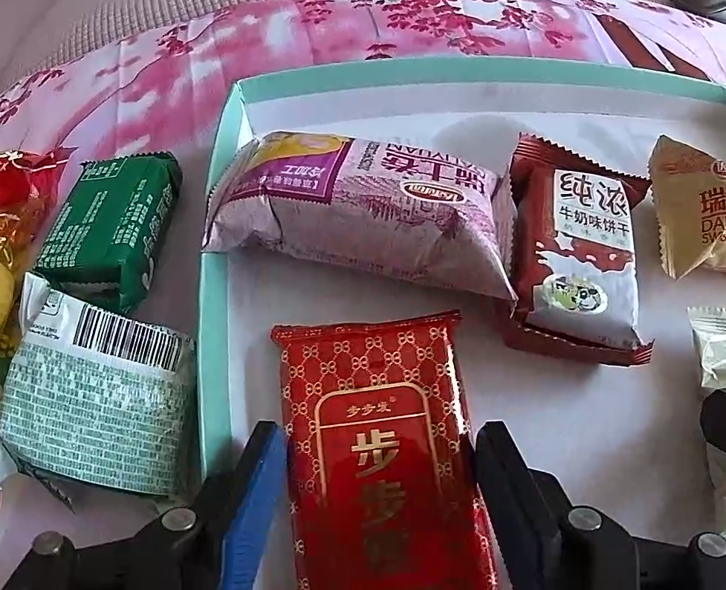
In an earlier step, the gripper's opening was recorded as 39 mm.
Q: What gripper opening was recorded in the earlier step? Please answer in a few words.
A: 39 mm
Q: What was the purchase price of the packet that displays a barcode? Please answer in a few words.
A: The photo cannot show that.
Q: Determine whether point (129, 41) is positioned farther from the camera than the brown packet at (580, 252). True or false?
A: True
Q: Can you tell how far the green packet at (120, 229) is from the camera (millimeters)? No need to be exact.
A: 140
Q: I'd like the distance from the camera to the shallow tray at (253, 297). (in millimeters) No need to be exact.
A: 152
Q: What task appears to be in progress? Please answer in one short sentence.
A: The gripper appears to be picking up or placing a packaged item in a shallow box.
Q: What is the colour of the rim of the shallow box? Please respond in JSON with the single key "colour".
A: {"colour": "mint green"}
